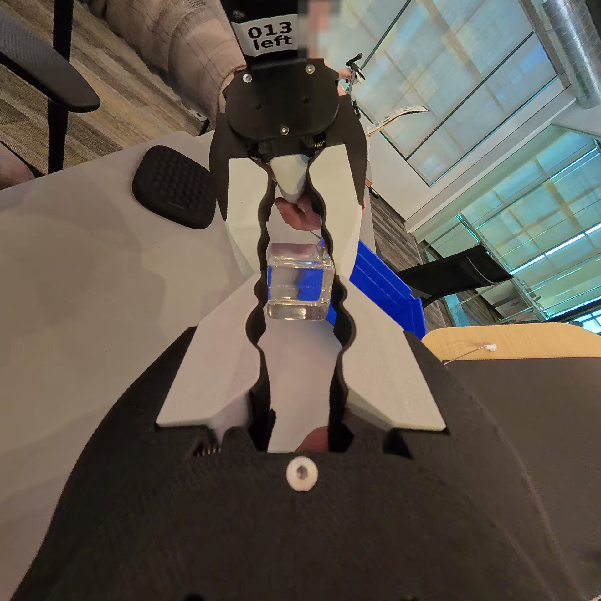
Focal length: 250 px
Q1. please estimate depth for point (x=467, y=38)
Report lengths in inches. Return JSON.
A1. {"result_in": 137.7}

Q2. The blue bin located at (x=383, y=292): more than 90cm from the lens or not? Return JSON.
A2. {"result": false}

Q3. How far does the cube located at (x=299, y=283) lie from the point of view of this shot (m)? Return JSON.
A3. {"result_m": 0.143}

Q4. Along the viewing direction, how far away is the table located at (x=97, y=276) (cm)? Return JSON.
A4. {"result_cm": 29.2}

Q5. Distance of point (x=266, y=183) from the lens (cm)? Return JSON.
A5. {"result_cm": 16.1}

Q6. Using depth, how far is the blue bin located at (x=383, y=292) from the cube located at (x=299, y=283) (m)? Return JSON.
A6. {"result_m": 0.564}

